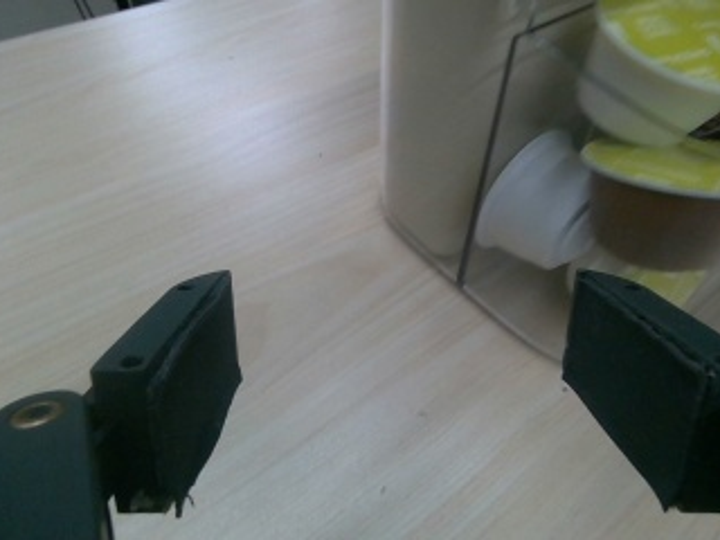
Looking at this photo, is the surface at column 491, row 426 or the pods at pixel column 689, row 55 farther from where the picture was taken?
The surface at column 491, row 426
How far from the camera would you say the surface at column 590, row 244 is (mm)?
175 millimetres
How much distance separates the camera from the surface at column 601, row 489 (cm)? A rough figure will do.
17 centimetres
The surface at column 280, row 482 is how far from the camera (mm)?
177 millimetres
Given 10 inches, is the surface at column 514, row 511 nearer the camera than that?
Yes
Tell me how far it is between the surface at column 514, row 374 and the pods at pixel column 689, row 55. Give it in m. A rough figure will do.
0.13 metres
